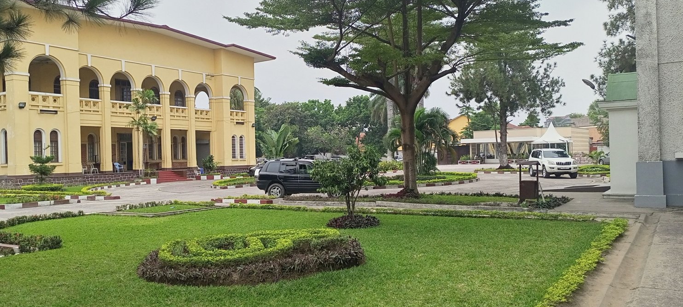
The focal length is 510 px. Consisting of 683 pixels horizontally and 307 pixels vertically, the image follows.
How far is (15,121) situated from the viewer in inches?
1034

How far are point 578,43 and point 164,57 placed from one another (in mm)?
27070

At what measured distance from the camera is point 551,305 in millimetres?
4929

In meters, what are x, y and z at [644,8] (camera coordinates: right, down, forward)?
(7.56, -3.62, 12.92)

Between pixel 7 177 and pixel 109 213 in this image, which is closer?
pixel 109 213

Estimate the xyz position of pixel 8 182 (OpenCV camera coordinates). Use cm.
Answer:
(-1740, 153, 2633)

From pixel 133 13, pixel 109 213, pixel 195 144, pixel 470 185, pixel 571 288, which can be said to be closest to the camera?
pixel 571 288

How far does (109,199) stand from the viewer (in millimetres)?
20784

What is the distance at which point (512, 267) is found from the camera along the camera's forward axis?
6.44 meters

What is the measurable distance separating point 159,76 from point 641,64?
95.3 feet

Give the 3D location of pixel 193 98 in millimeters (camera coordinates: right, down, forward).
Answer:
(-10610, -3942, 36416)

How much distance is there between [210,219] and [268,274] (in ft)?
21.8

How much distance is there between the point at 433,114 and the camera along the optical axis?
27.3 metres

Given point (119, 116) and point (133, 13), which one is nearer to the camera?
point (133, 13)

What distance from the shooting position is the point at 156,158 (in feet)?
119

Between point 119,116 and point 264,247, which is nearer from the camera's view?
point 264,247

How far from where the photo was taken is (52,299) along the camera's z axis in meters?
5.38

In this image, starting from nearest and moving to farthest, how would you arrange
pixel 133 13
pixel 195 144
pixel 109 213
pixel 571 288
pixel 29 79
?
pixel 571 288, pixel 133 13, pixel 109 213, pixel 29 79, pixel 195 144

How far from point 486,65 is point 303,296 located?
3481 cm

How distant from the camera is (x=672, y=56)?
1263cm

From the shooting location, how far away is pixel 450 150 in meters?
27.9

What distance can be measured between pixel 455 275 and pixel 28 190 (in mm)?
23714

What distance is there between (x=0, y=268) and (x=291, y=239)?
4.12m
